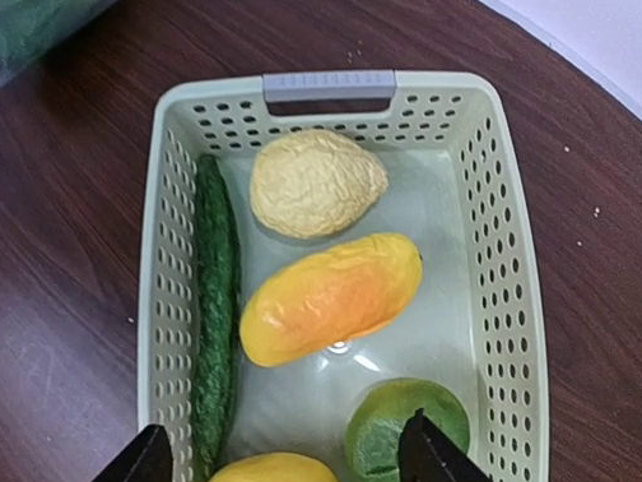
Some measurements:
(1) If I poke the dark green cucumber located at (215, 227) on its right side, will it slide toward the centre of the photo?
Solution: No
(2) Someone sees this photo directly on a screen. Which half, left or right, should they look at to find the dark green cucumber located at (215, 227)?
Solution: Left
